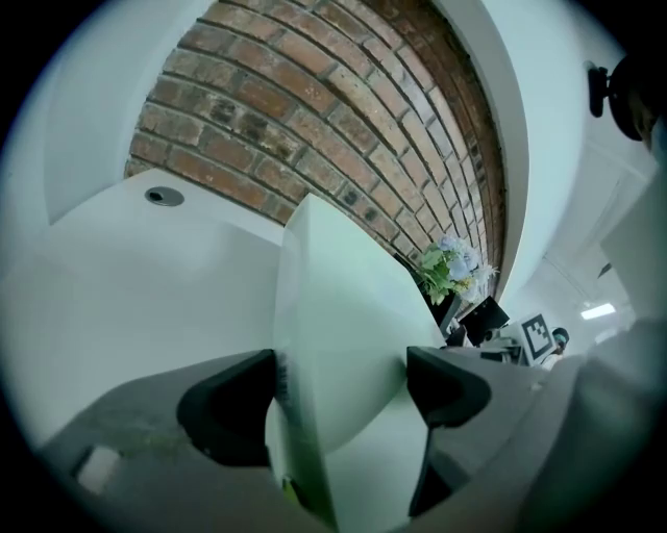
point (x=477, y=242) depth from viewpoint:
655 mm
point (x=372, y=180) depth from viewpoint:
341 mm
point (x=398, y=170) depth from viewpoint:
337 mm
point (x=257, y=312) depth from viewpoint:
165 mm
point (x=198, y=248) depth from viewpoint:
160 mm
point (x=197, y=329) depth from viewpoint:
106 mm
